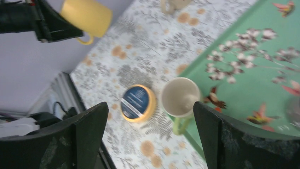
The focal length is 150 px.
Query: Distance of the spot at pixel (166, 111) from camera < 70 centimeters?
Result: Yes
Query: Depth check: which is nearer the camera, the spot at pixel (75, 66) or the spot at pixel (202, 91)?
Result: That's the spot at pixel (202, 91).
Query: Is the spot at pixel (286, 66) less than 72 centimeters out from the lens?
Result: Yes
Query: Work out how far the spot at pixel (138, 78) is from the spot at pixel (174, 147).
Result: Best guess: 23.4 centimeters.
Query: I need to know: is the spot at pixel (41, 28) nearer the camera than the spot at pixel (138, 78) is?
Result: Yes
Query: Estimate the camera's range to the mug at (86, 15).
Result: I'd estimate 35.7 centimeters.
